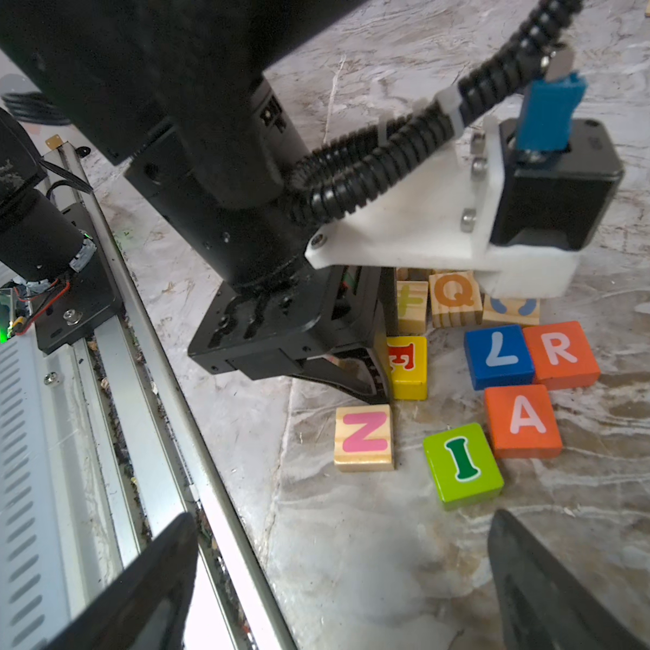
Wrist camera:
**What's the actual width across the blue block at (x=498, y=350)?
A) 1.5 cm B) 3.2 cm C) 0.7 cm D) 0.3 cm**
B

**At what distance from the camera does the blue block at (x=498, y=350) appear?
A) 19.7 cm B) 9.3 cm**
A

